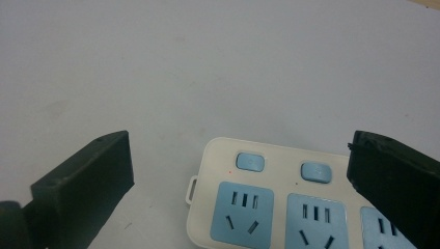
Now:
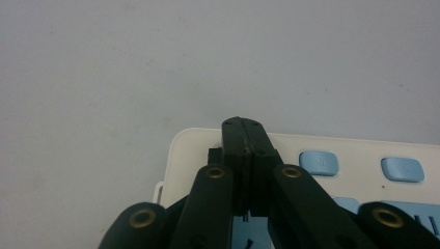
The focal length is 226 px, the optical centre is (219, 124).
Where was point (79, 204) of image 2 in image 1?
[135, 186]
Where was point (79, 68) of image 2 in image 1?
[139, 85]
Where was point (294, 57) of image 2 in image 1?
[311, 85]
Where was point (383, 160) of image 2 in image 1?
moved
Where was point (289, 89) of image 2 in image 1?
[304, 112]
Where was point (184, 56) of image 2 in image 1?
[219, 79]
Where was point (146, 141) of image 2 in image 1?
[186, 145]
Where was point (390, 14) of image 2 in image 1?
[408, 48]
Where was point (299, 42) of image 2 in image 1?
[317, 71]
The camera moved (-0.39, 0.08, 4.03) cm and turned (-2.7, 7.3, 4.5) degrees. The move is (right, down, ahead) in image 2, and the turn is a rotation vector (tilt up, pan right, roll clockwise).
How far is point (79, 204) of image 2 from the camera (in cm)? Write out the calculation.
In image 1: (135, 186)
Lens distortion: small
Without the rotation = (135, 186) rotated by (2.7, -7.3, -4.5) degrees = (107, 186)
Disparity in x = 107 - 79 = 28 px
Pixels from centre = 107 - 219 = -112 px
Depth = (focal length * move right - pixels from centre * move ahead) / disparity = (226 * (-0.39) - (-112) * 4.03) / 28 = (-88.14 - (-451.36)) / 28 = 363.22 / 28 = 13.0 cm
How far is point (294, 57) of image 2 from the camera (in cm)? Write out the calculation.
In image 1: (311, 85)
Lens distortion: small
Without the rotation = (311, 85) rotated by (2.7, -7.3, -4.5) degrees = (276, 70)
Disparity in x = 276 - 294 = -18 px
Pixels from centre = 276 - 219 = 57 px
Depth = (focal length * move right - pixels from centre * move ahead) / disparity = (226 * (-0.39) - 57 * 4.03) / (-18) = (-88.14 - 229.71) / (-18) = -317.85 / (-18) = 17.7 cm
